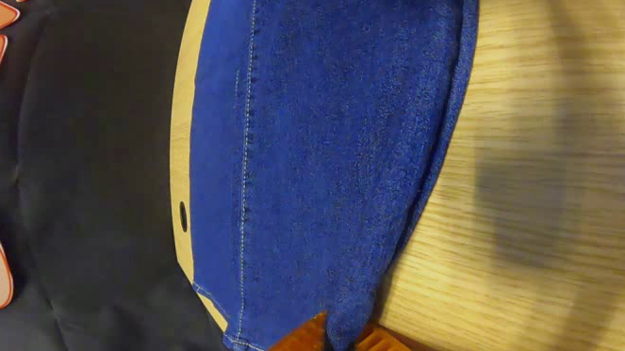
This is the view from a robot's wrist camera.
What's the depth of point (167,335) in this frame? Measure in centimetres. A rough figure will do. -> around 52 cm
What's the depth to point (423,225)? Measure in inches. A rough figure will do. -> around 4 in
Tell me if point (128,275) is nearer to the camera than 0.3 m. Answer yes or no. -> no
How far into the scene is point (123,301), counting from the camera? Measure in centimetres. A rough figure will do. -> around 54 cm
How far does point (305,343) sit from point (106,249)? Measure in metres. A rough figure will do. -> around 0.63 m
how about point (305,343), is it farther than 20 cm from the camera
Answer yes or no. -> no
